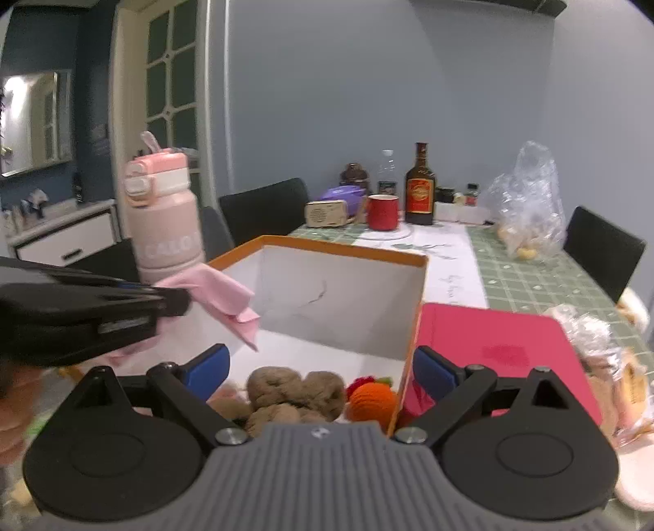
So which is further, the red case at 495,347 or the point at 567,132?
point at 567,132
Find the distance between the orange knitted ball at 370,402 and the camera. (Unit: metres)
0.233
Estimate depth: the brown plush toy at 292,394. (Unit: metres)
0.218
